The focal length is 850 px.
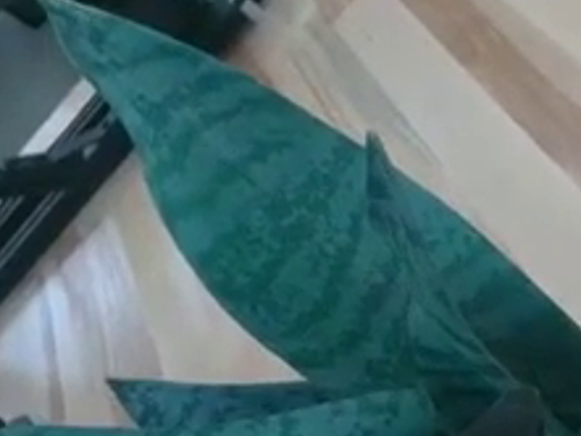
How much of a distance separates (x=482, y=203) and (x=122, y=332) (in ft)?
0.981

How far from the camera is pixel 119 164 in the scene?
2.448 ft

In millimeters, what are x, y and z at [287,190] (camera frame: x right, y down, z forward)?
(0, -5, 173)

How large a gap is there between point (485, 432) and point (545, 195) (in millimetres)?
318

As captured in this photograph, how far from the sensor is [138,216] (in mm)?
681

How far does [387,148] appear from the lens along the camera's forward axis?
0.500 meters

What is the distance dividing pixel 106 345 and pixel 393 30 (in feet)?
0.948

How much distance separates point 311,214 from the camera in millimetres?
172

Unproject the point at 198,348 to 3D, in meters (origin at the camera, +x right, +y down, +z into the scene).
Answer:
(-0.053, 0.080, 0.545)

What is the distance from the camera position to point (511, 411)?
0.094 metres

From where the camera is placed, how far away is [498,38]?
0.467m

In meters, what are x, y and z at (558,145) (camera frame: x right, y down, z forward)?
(0.128, -0.036, 0.397)

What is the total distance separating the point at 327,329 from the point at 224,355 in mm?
353

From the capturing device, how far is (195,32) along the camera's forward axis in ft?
2.344

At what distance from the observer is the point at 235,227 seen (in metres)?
0.175

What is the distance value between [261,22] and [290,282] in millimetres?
533

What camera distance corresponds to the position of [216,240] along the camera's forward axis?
0.176m

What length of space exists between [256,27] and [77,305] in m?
0.247
